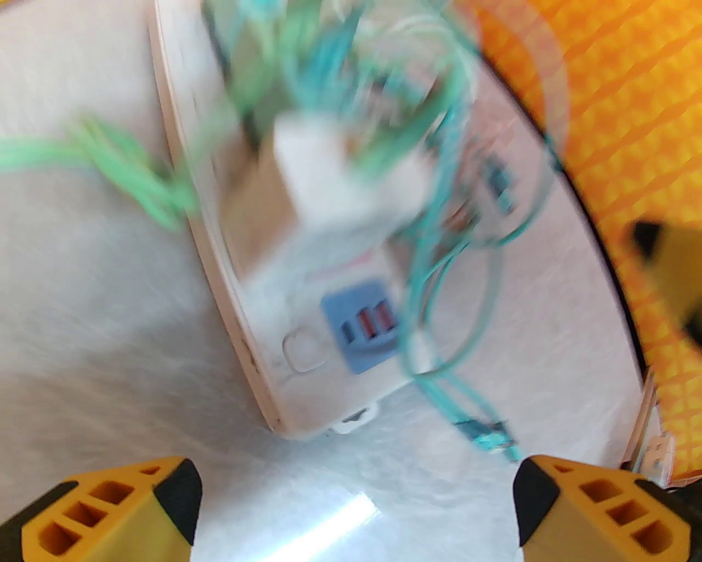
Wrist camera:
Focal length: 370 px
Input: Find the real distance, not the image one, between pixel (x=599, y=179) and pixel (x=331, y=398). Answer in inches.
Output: I get 20.0 inches.
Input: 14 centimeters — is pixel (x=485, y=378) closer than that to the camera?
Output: no
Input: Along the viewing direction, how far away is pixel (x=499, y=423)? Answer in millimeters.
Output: Roughly 215 millimeters.
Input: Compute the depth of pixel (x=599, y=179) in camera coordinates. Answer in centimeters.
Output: Roughly 41.6 centimeters.
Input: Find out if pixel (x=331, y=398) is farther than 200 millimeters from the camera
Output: no
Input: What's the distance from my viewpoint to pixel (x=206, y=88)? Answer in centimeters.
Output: Close to 15.7 centimeters.
